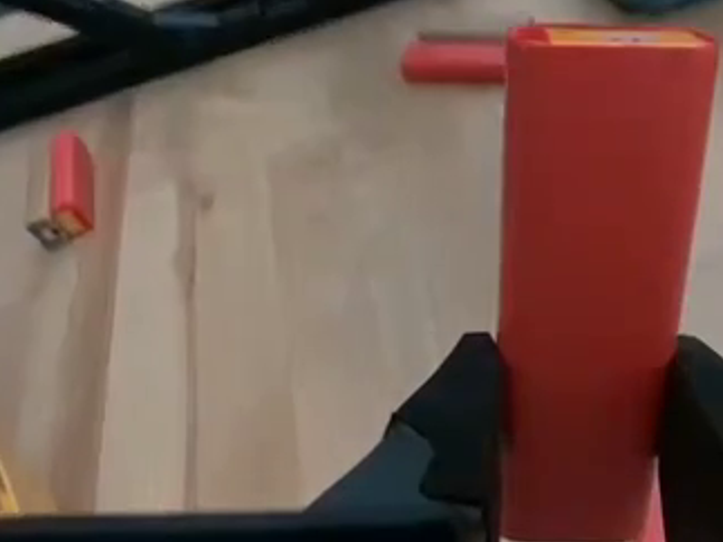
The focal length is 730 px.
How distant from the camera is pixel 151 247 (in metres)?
0.448

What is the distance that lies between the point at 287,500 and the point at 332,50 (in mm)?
328

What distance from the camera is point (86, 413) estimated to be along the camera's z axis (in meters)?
0.385

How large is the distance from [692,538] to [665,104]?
0.163 ft

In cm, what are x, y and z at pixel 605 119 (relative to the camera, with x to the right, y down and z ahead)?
(2.9, -1.8, 8.1)

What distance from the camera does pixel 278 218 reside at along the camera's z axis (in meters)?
0.430

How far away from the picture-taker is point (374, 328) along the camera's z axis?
0.358 meters

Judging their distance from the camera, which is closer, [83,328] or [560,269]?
[560,269]

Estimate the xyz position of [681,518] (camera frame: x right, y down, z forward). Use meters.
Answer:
(0.038, 0.030, 0.083)

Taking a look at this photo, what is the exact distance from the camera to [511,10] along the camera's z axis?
49.1 cm

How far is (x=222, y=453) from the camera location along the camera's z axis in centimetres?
34.4

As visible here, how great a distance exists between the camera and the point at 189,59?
21.94 inches

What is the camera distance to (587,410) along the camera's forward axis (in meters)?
0.096

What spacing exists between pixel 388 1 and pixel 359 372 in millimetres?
318

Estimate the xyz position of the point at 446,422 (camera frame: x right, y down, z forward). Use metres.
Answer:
(0.009, 0.016, 0.077)

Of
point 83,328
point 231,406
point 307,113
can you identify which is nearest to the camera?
point 231,406

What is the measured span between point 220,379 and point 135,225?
5.59 inches

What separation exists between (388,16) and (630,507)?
483 millimetres

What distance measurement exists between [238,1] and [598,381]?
21.12 inches

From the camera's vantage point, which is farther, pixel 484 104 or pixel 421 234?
pixel 484 104

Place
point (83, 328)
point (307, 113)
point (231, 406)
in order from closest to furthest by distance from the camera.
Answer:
point (231, 406)
point (83, 328)
point (307, 113)

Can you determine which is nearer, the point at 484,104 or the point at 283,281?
the point at 283,281

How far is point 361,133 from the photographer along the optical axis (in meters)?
0.455
